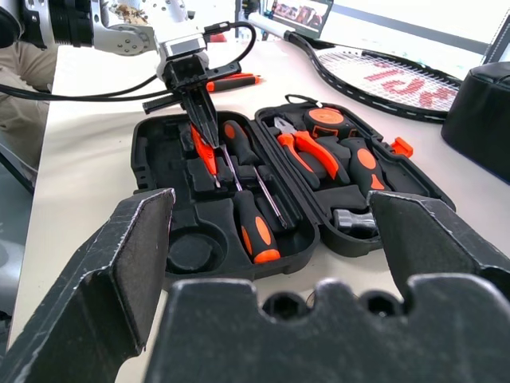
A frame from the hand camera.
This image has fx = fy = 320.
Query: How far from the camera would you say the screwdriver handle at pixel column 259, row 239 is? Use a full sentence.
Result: From where the picture was taken, the screwdriver handle at pixel column 259, row 239 is about 254 millimetres away.
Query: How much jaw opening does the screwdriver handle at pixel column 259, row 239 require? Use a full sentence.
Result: The true width of the screwdriver handle at pixel column 259, row 239 is 23 millimetres.
